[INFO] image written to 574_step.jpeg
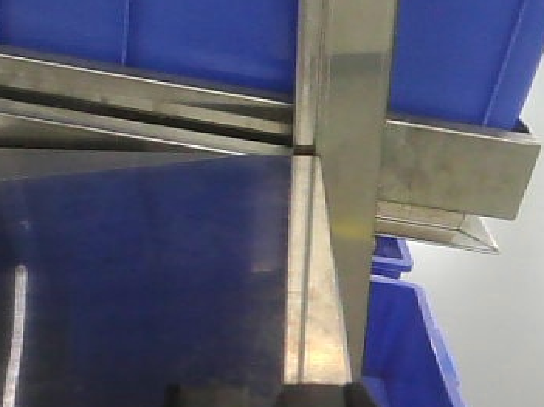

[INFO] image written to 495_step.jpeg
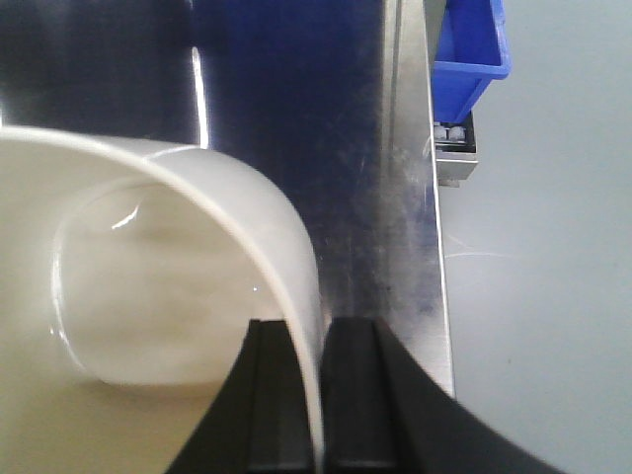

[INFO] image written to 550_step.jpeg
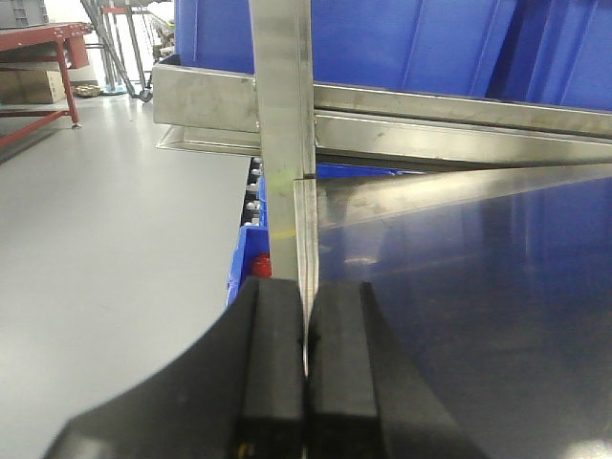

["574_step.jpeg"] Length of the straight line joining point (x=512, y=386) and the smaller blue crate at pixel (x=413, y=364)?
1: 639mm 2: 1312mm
1
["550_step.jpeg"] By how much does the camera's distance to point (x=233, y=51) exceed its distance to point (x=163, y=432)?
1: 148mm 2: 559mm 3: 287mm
2
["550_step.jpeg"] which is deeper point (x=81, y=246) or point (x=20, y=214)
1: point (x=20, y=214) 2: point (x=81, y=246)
1
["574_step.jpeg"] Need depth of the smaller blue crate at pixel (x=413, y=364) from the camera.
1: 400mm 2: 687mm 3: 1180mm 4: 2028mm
3
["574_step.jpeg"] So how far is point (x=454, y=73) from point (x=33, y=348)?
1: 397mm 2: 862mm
1
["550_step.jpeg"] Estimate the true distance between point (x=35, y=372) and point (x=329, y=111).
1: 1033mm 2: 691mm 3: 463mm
1
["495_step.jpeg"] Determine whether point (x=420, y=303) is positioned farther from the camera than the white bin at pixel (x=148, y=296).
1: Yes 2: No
1
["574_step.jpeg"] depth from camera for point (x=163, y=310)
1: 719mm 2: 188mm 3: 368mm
3
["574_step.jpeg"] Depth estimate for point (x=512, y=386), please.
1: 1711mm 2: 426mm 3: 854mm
1
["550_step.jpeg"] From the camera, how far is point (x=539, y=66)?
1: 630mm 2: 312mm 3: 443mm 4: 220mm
1
